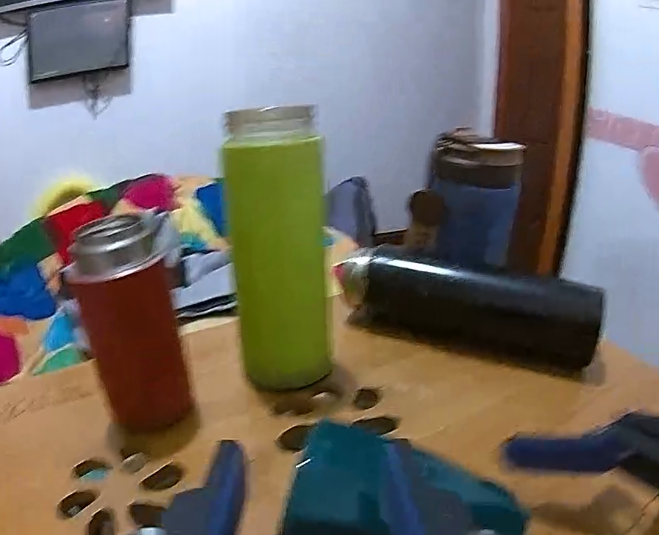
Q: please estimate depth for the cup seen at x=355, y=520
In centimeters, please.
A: It's about 13.1 cm away.
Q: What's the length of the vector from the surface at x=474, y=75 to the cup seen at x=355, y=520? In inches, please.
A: approx 106.7 in
